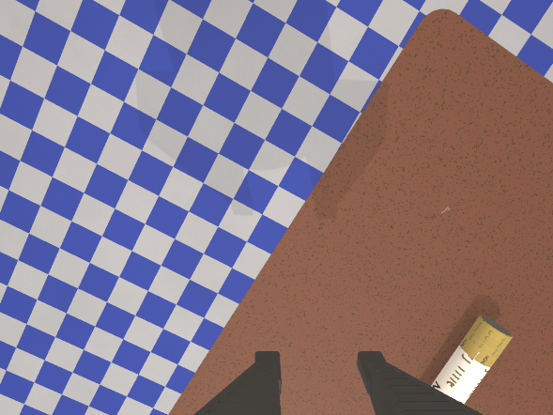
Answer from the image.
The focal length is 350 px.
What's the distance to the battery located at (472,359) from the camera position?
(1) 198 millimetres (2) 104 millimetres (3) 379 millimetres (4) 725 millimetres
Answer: 1
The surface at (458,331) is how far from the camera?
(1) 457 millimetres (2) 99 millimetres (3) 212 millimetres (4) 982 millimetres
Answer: 3
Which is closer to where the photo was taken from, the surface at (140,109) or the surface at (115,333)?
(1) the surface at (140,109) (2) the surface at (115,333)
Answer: 1
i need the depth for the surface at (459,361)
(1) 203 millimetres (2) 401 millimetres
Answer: 1
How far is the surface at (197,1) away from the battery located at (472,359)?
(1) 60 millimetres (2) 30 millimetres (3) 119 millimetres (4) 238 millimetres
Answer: 4
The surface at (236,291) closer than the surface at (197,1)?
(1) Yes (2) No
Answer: 2
